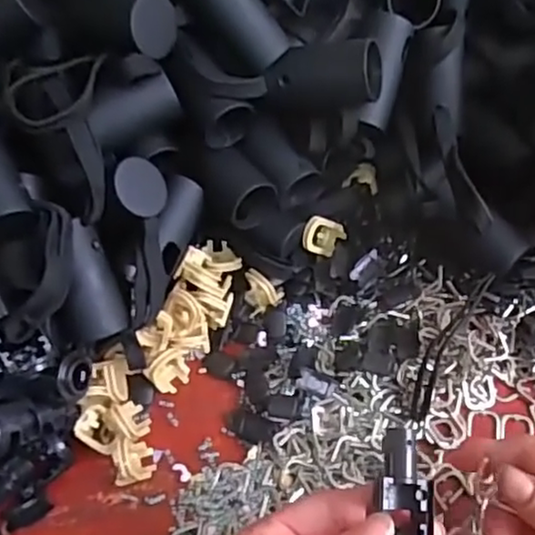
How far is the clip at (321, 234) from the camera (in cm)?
40.0
